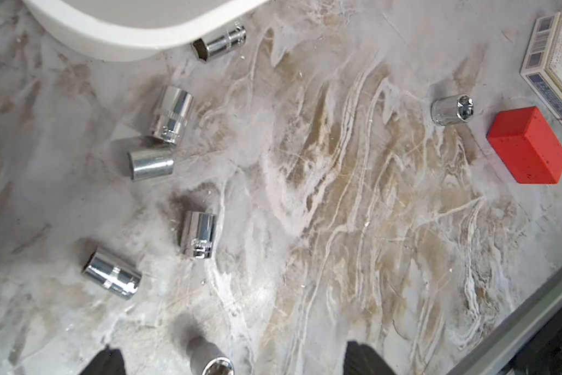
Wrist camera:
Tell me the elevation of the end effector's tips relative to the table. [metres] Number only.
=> 0.100
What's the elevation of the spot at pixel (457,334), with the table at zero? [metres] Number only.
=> 0.000
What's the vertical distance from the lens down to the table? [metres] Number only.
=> 0.188
